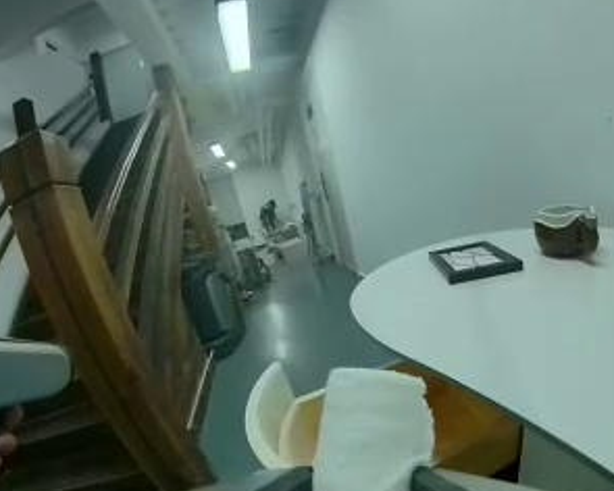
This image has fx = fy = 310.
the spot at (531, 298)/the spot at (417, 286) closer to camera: the spot at (531, 298)
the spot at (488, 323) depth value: 279mm
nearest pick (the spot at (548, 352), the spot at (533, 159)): the spot at (548, 352)
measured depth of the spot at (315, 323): 2297mm
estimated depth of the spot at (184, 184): 2644mm
